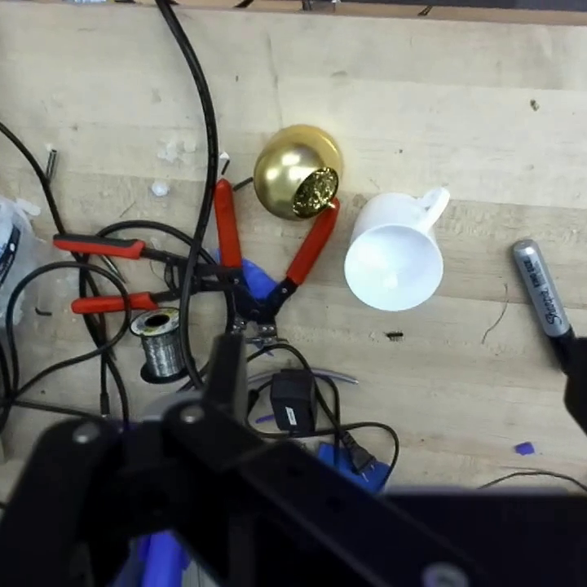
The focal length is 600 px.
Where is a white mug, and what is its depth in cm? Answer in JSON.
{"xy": [393, 259], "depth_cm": 44.6}
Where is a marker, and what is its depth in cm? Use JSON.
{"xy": [527, 255], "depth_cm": 49.3}
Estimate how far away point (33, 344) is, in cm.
62.3
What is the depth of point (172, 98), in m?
0.492
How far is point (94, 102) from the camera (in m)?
0.502
